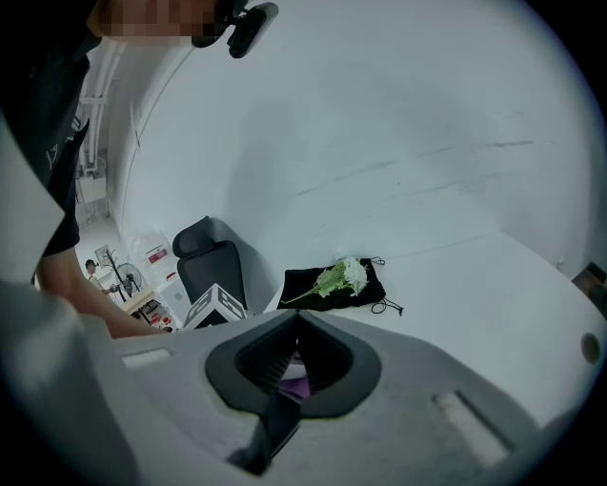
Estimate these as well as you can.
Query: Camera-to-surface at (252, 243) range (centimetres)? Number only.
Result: 62.7
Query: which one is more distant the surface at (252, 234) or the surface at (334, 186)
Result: surface at (252, 234)
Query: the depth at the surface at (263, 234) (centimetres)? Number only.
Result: 58.7
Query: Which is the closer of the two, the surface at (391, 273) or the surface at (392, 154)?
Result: surface at (392, 154)
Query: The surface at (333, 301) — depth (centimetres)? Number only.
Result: 36.0
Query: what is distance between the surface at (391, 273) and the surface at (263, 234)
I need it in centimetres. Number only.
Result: 49.0
